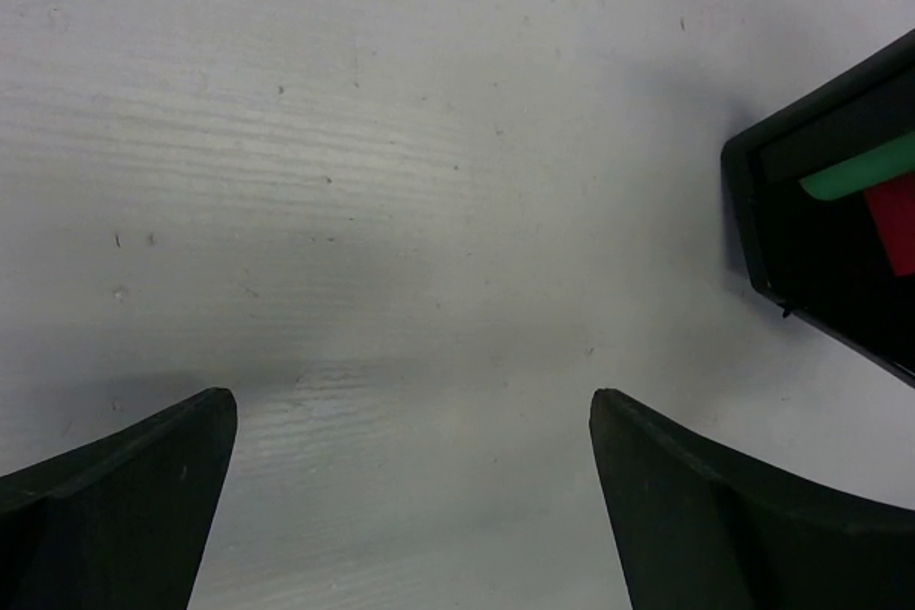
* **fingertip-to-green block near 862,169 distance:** 21 cm
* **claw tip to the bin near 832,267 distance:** 21 cm
